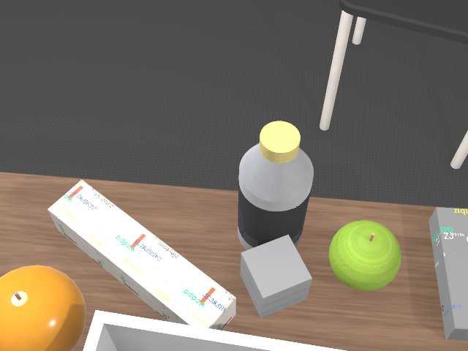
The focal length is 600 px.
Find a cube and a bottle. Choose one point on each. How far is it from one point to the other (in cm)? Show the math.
Cube: at (275, 276), depth: about 48.7 cm
Bottle: at (273, 187), depth: about 45.7 cm
Offset across the image: about 7.3 cm
Depth offset = 48.7 - 45.7 = 3.0 cm
Distance = sqrt(offset across the image^2 + depth offset^2) = sqrt(7.3^2 + 3.0^2) = 7.9 cm
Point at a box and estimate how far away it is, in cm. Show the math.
Position in the image: (141, 260)
Opposite edges: (59, 199), (225, 326)
Span in pixels = sqrt((225 - 59)^2 + (326 - 199)^2) = 209 px
Physical span: about 18.4 cm
Depth = focal length * physical span / span in pixels = 600 * 18.4 / 209 = 52.8 cm
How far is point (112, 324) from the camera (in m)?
0.43
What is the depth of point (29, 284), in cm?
45.0
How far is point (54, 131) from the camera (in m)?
1.73
